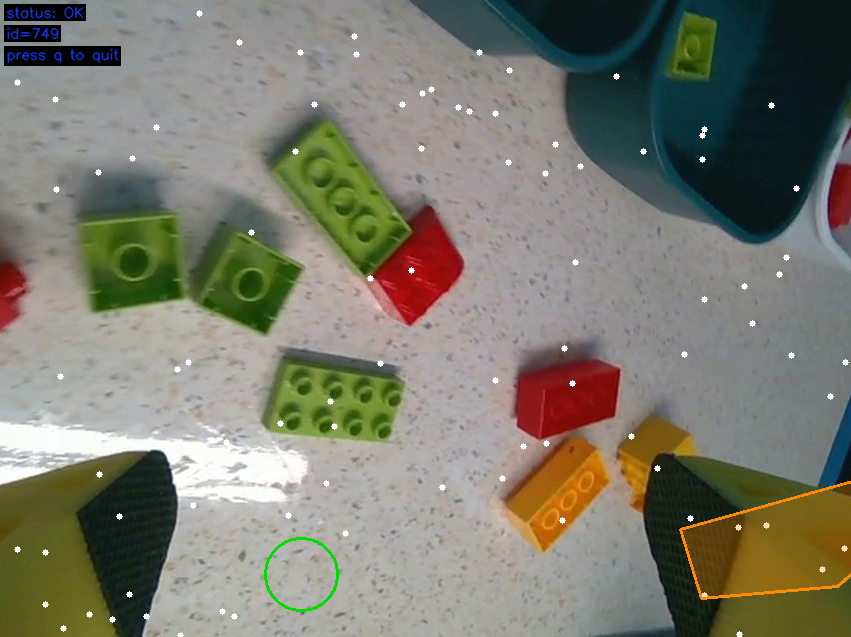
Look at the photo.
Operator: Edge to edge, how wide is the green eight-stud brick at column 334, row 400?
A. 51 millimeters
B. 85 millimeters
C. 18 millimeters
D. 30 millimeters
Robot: D
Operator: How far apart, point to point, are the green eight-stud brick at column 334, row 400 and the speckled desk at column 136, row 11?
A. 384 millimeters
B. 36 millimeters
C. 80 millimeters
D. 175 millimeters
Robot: D
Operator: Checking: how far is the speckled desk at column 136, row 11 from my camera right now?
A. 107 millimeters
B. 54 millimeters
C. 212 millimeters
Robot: C
